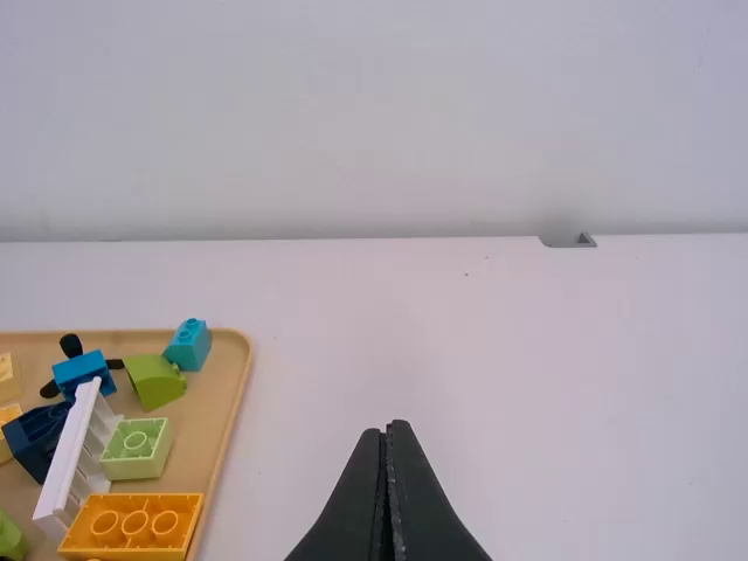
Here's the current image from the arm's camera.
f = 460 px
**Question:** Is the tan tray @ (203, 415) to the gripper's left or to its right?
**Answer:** Left

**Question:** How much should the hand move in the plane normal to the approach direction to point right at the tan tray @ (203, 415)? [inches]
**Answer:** Left: 5.2 in, down: 6.2 in

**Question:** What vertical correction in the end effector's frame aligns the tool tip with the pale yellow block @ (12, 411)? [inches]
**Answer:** Down: 5.6 in

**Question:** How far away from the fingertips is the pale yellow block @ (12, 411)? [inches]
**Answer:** Around 13.3 in

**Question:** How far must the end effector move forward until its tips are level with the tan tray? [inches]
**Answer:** Around 7.3 in

